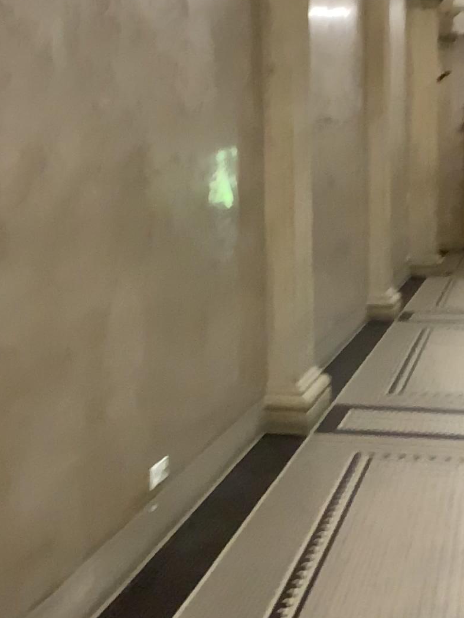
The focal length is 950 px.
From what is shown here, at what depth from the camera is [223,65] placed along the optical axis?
4.69m

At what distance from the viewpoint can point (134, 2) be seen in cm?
357

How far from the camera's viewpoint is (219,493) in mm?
4456

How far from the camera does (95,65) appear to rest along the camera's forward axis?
3238 mm

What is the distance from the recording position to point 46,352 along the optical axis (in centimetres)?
298

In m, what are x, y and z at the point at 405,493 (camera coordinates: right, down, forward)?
(0.80, 0.85, 4.39)

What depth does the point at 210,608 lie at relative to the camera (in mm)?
3343

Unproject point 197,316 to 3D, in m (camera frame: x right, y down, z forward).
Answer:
(-0.16, 0.03, 4.41)

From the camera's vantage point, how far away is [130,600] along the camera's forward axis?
3.49 metres

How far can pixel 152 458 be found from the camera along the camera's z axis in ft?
12.9

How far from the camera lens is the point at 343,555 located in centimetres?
373

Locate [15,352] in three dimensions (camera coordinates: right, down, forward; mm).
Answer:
(-621, 122, 2805)
